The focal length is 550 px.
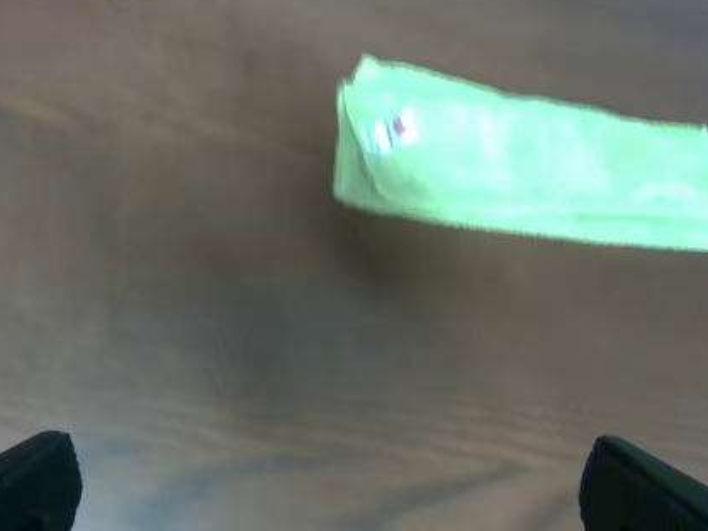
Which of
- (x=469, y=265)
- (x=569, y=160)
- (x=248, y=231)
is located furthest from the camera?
(x=569, y=160)

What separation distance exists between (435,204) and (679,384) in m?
0.204

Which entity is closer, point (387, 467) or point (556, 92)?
point (387, 467)

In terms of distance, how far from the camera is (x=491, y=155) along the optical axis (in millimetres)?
376

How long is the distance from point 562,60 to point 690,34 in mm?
149

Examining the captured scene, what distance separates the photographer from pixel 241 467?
0.938ft

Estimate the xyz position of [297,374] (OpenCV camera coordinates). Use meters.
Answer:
(-0.032, 0.061, 0.310)

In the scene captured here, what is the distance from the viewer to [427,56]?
0.416 meters

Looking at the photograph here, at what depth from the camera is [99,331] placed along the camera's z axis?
289 millimetres

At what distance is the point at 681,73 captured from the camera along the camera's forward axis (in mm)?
486

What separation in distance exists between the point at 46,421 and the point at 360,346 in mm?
171

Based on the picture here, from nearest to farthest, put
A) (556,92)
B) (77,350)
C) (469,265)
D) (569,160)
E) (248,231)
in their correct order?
(77,350) < (248,231) < (469,265) < (569,160) < (556,92)

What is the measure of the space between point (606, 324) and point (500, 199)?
0.111 meters

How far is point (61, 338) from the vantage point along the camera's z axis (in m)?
0.283

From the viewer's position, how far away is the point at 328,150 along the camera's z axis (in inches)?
14.38

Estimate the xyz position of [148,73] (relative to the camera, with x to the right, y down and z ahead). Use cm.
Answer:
(-13.3, -12.4, 34.9)

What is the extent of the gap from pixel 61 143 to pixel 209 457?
0.202 metres

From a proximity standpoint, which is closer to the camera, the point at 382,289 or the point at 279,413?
the point at 279,413

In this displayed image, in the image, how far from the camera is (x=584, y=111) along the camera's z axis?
0.396 m

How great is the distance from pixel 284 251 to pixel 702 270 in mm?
308

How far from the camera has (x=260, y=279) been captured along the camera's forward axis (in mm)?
323

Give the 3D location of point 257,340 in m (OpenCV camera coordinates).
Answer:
(-0.055, 0.042, 0.310)

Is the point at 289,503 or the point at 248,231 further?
the point at 248,231
